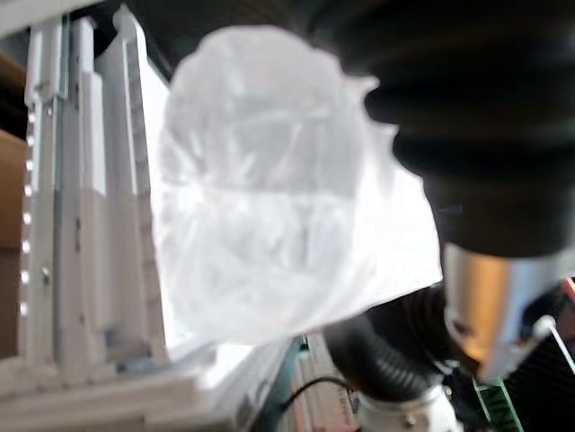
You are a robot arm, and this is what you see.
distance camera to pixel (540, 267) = 0.114 m
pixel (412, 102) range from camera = 0.072 m
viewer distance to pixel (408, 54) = 0.064 m
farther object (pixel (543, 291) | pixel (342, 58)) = pixel (543, 291)
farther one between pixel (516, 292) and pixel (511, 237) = pixel (516, 292)
